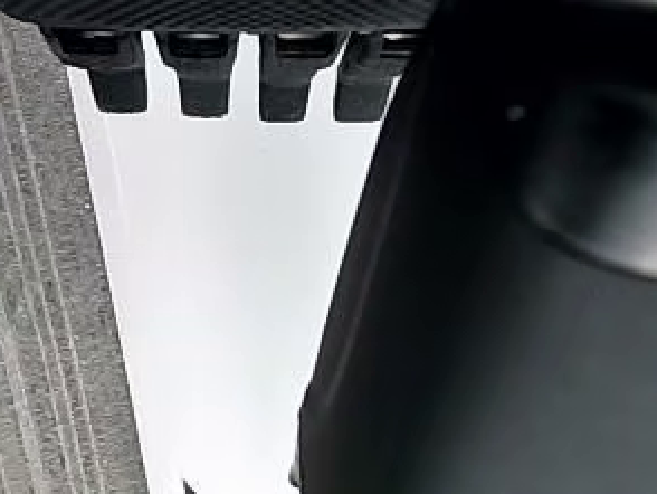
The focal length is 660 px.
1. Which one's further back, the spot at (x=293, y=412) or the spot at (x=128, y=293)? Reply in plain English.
Of the spot at (x=293, y=412) and the spot at (x=128, y=293), the one farther from the camera is the spot at (x=128, y=293).
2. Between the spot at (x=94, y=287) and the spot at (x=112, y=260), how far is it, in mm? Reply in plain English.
A straight line from the spot at (x=112, y=260) to the spot at (x=94, y=287) would be 40 millimetres long.
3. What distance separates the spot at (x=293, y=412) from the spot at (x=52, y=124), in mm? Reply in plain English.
The 3D distance between the spot at (x=293, y=412) and the spot at (x=52, y=124) comes to 347 millimetres.
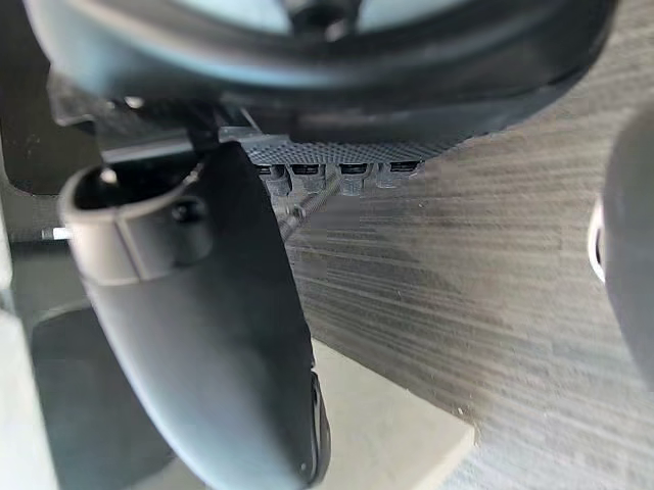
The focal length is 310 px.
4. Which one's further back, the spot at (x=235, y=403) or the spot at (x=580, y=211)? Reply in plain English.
Of the spot at (x=235, y=403) and the spot at (x=580, y=211), the one farther from the camera is the spot at (x=580, y=211).
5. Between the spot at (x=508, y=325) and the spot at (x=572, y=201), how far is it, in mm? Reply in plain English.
A straight line from the spot at (x=572, y=201) to the spot at (x=508, y=325) would be 263 millimetres long.
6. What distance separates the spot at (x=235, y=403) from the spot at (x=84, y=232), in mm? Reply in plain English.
The 3D distance between the spot at (x=235, y=403) and the spot at (x=84, y=232) comes to 40 millimetres.
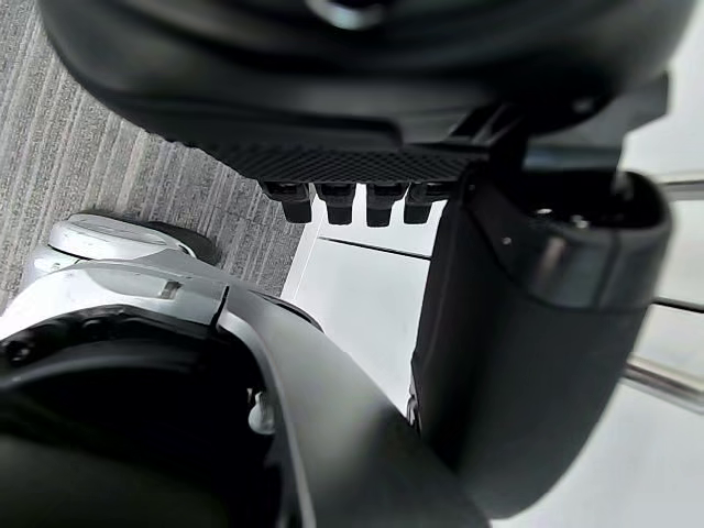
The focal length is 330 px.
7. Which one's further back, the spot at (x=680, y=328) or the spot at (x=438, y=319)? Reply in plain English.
Of the spot at (x=680, y=328) and the spot at (x=438, y=319), the one farther from the camera is the spot at (x=680, y=328).
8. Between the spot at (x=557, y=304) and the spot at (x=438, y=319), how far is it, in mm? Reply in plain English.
A straight line from the spot at (x=438, y=319) to the spot at (x=557, y=304) would be 21 millimetres long.
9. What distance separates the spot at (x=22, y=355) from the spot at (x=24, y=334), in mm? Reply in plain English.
The 3D distance between the spot at (x=22, y=355) and the spot at (x=24, y=334) comes to 6 millimetres.
